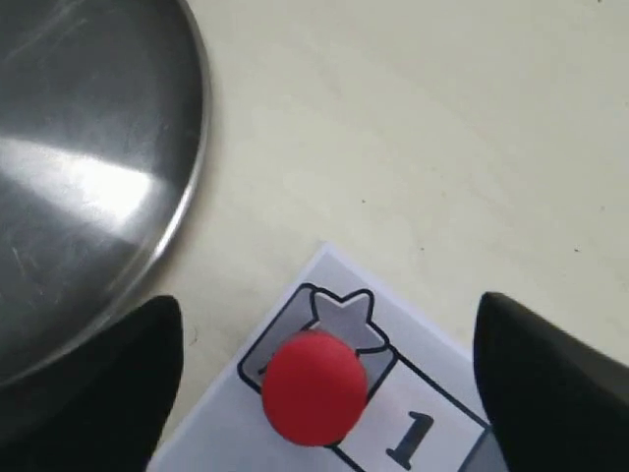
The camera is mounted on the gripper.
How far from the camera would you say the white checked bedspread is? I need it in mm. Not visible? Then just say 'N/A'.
N/A
Give the depth of point (321, 129) relative to the camera. I need it in mm.
237 millimetres
